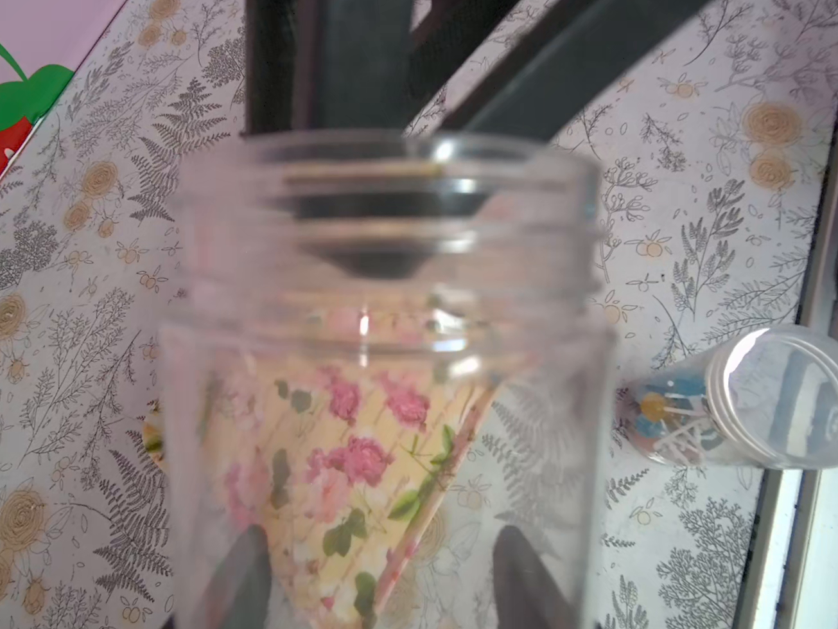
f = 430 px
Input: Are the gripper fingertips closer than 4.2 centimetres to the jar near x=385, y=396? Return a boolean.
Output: false
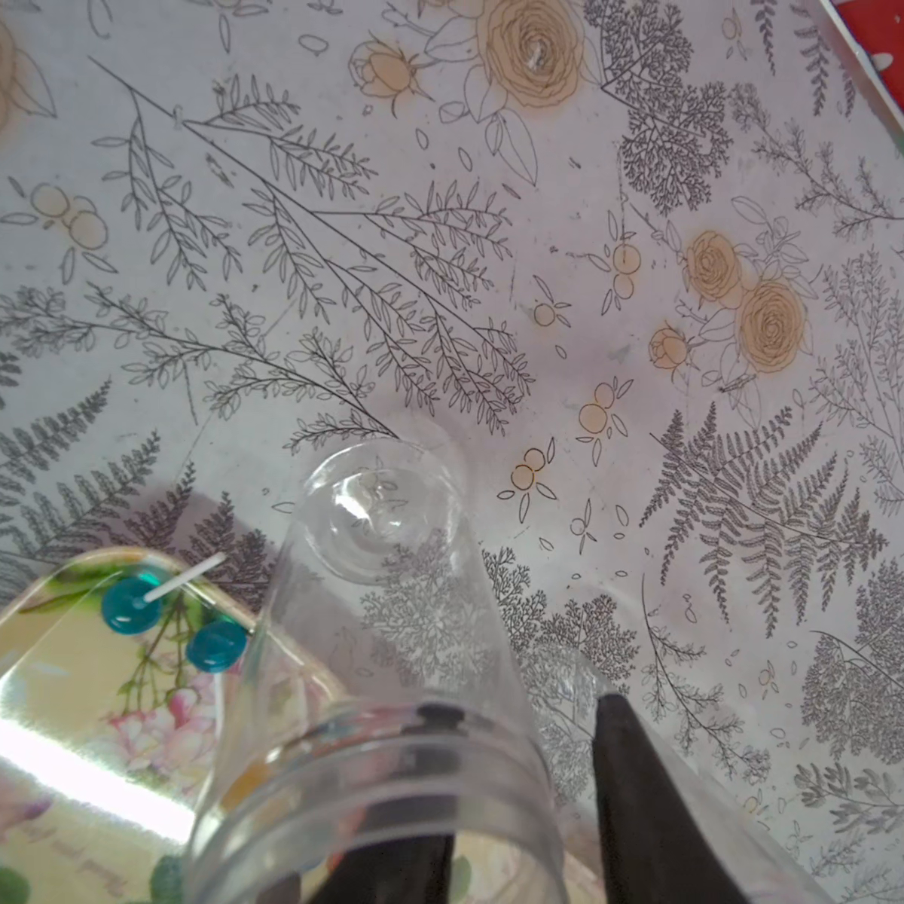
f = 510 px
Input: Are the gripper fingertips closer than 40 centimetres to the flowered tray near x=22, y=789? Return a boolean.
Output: true
